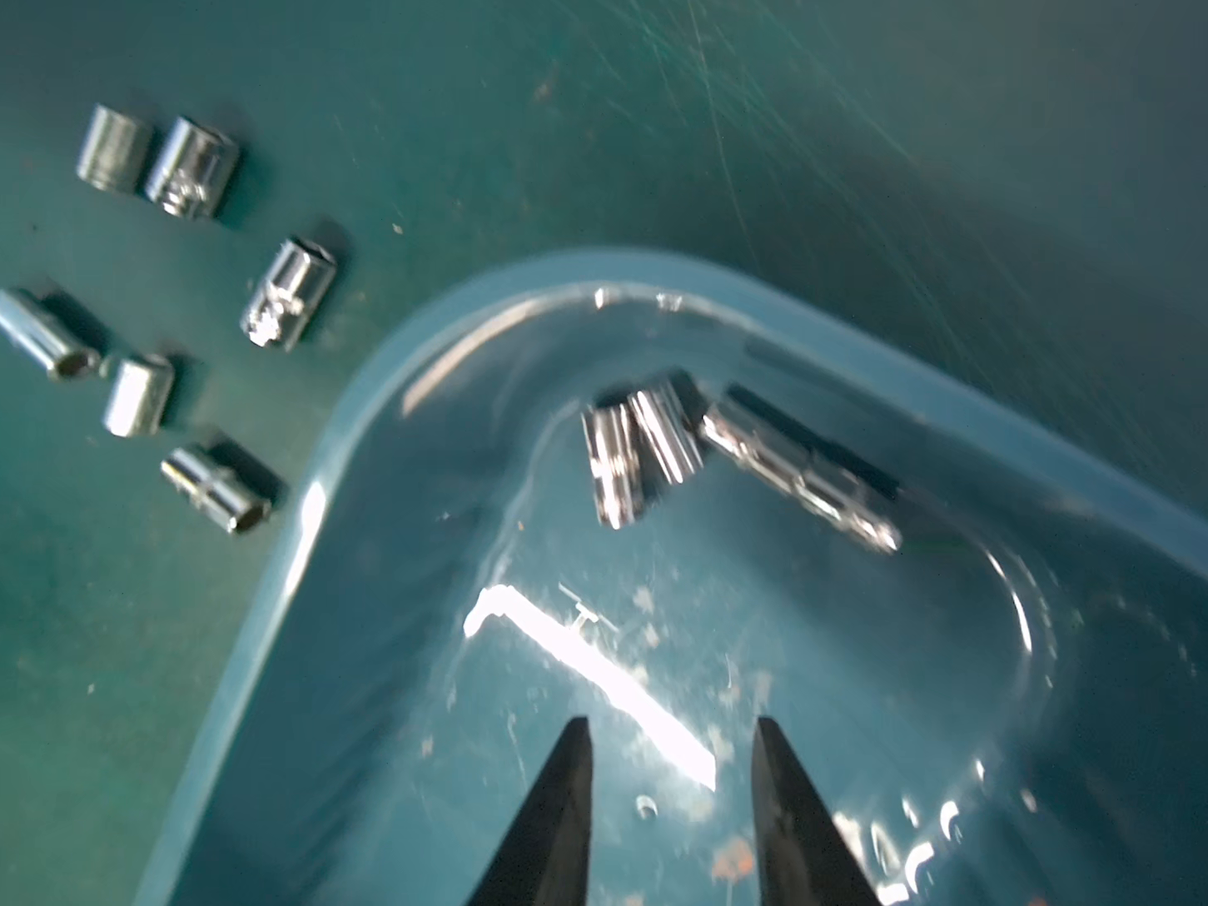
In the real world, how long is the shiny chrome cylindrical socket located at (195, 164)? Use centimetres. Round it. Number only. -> 2
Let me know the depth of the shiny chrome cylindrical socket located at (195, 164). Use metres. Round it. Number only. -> 0.14
